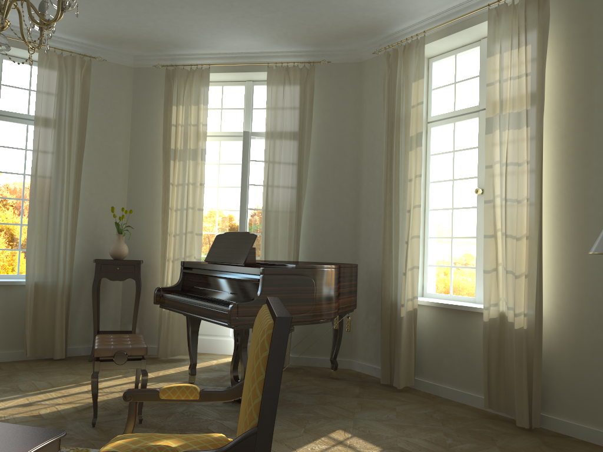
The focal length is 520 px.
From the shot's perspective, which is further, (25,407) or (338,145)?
(338,145)

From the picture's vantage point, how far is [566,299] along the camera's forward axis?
3938 millimetres

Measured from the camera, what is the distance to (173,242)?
6022 mm

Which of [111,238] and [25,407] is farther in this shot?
[111,238]

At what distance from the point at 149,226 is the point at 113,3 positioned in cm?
251

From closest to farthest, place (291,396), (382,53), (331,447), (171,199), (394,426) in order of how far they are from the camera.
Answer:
(331,447)
(394,426)
(291,396)
(382,53)
(171,199)

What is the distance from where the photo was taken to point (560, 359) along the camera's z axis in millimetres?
3948

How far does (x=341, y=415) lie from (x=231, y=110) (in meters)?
4.00

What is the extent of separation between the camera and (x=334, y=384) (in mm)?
5131

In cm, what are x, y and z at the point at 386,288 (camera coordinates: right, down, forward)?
(84, 62, 518)

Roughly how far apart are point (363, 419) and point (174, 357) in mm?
2849

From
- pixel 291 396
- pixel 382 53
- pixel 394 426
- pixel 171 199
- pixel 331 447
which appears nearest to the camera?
pixel 331 447

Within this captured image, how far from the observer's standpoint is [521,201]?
4.06 metres

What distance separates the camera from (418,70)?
16.5 feet

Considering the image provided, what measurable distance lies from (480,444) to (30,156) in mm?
5524

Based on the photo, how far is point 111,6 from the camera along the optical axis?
16.7 ft

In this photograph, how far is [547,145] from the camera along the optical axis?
13.5 ft

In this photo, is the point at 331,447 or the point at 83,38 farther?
the point at 83,38

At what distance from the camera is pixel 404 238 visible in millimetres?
4996

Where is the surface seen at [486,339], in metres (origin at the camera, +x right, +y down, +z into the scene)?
(1.51, 0.93, 4.24)

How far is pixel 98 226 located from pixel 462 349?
4.27 meters

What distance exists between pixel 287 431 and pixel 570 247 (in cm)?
250

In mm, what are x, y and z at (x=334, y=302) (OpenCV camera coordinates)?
(265, 623, 4231)
